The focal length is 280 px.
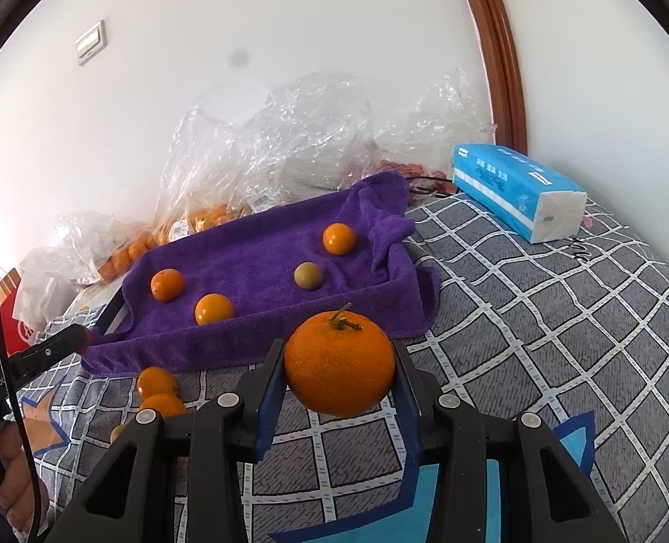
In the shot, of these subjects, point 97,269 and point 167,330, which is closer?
point 167,330

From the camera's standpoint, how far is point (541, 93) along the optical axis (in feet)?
1.073

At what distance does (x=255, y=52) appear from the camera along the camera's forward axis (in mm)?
367

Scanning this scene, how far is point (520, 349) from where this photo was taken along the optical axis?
0.129 metres

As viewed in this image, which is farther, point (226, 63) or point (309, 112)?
point (226, 63)

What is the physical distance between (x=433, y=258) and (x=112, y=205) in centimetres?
63.4

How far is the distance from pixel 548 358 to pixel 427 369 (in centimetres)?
7.8

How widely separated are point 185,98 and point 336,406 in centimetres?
54.6

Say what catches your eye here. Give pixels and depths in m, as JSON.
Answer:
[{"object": "green stem", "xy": [340, 322], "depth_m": 0.101}, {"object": "blue tissue pack", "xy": [517, 193], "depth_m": 0.215}, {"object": "grey checked cloth", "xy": [540, 330], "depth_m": 0.144}]

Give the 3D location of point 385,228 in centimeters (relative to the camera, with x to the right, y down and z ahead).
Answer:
(4.2, -3.5, 22.5)

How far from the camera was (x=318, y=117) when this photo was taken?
29.5cm

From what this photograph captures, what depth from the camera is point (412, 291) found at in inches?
6.76

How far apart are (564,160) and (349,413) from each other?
1.747 feet

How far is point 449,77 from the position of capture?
0.352 metres

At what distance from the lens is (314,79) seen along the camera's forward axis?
0.801ft

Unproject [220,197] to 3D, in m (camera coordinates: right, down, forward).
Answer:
(-0.188, -0.122, 0.426)

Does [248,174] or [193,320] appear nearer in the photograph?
[193,320]

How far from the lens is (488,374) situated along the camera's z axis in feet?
0.440
